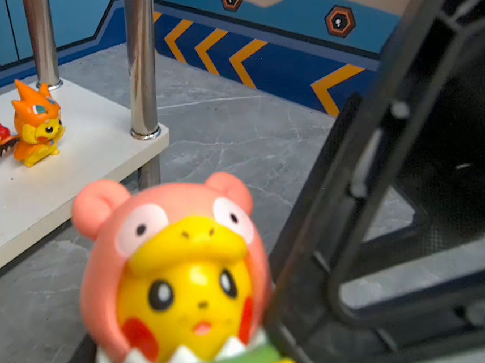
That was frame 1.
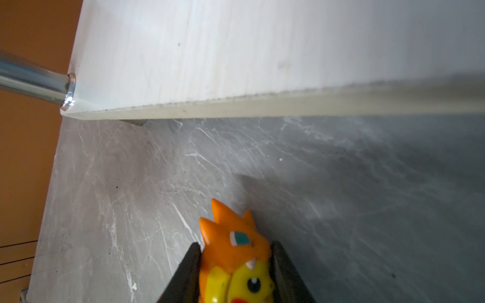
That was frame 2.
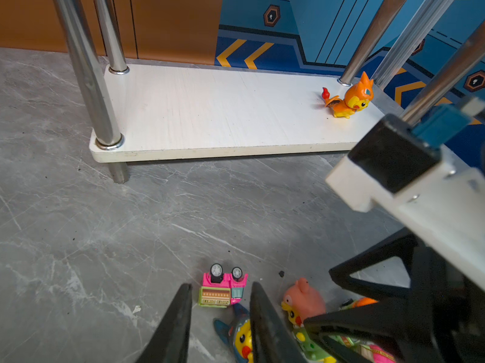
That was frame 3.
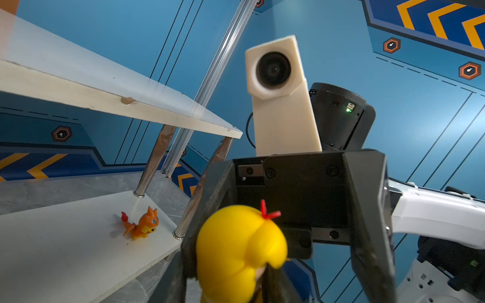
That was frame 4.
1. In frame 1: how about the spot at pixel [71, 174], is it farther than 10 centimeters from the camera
yes
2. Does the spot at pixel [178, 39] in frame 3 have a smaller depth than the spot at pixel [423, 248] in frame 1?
no
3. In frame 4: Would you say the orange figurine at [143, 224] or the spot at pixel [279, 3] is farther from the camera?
the spot at pixel [279, 3]
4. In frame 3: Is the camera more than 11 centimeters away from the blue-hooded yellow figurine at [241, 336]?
yes
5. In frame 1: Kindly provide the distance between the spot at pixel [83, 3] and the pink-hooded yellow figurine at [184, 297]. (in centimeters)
73.3 centimeters
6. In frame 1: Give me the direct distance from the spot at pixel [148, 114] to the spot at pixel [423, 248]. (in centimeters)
26.3 centimeters
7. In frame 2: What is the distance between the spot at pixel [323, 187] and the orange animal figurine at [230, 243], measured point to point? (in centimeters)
5.4 centimeters
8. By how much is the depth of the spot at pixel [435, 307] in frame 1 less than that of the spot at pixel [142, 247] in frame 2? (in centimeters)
9.5 centimeters
